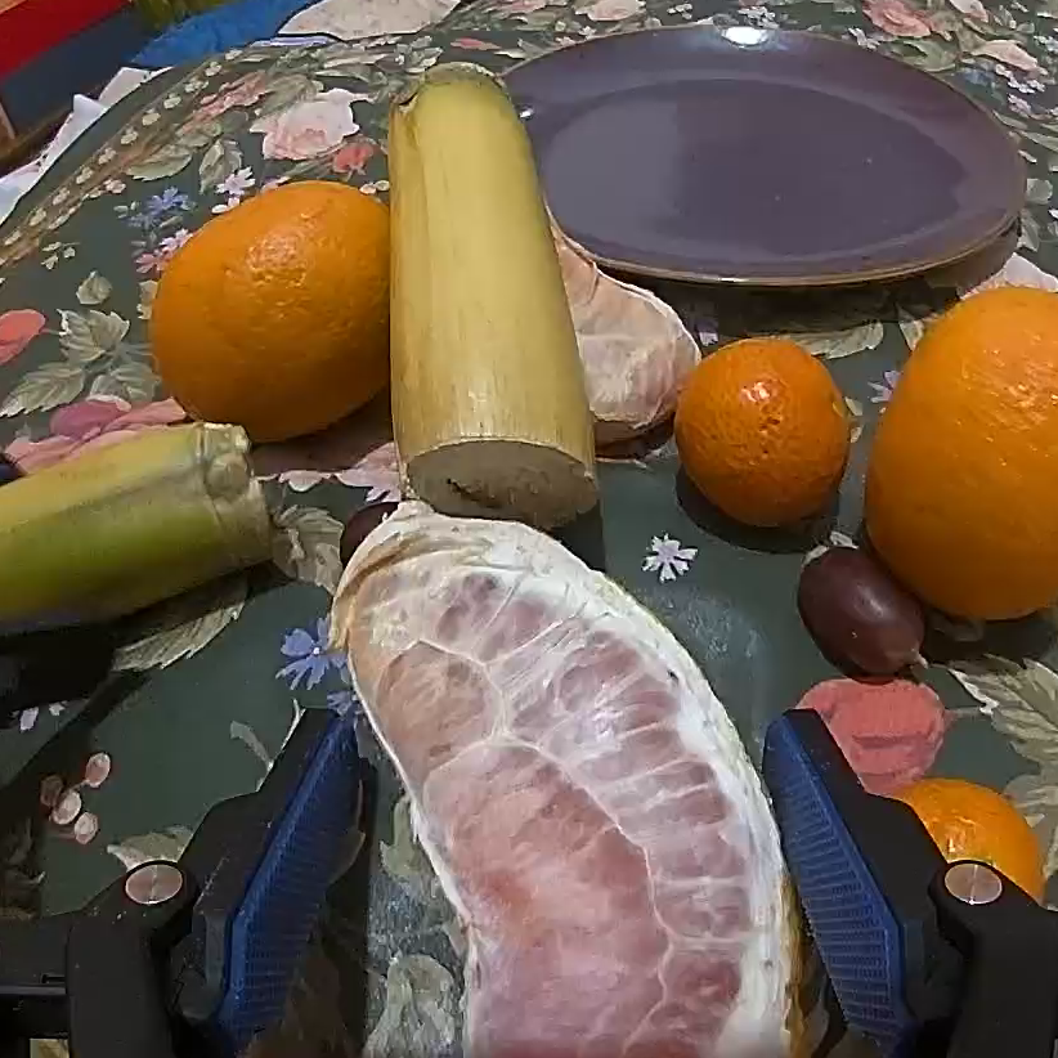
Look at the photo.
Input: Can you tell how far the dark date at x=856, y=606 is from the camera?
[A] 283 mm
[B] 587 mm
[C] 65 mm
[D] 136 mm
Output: D
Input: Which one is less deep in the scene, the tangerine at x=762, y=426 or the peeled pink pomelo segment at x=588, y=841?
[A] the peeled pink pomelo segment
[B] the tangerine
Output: A
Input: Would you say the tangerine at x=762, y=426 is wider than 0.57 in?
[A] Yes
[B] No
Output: A
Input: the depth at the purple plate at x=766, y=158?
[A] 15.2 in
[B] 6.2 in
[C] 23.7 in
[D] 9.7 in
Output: D
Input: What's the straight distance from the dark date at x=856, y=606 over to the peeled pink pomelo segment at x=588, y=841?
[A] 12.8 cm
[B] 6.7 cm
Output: B
